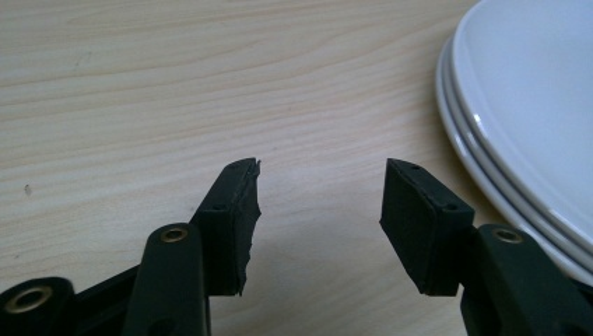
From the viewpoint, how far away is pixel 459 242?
73 mm

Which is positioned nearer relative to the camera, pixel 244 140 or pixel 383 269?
pixel 383 269

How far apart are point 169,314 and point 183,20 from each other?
0.656 feet

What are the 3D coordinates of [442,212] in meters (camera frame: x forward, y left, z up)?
(0.071, -0.034, -0.010)

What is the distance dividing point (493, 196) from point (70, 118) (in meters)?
0.20

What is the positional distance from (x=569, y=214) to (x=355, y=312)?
85 mm

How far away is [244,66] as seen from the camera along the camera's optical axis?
18.0 centimetres

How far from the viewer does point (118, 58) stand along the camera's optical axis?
17.6 centimetres

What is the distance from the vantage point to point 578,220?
0.355 ft

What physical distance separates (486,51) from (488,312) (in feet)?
0.56

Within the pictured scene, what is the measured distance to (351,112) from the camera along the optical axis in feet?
0.55

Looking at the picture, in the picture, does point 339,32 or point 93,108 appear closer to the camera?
point 93,108

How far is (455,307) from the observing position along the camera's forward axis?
0.384 ft

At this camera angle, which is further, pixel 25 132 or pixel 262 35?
pixel 262 35

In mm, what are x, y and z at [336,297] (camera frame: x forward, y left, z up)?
(116, -15, -50)

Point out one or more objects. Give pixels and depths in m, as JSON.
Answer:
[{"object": "plates", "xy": [532, 105], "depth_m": 0.170}]

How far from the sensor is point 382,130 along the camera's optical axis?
0.530 feet

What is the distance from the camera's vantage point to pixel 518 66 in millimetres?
183
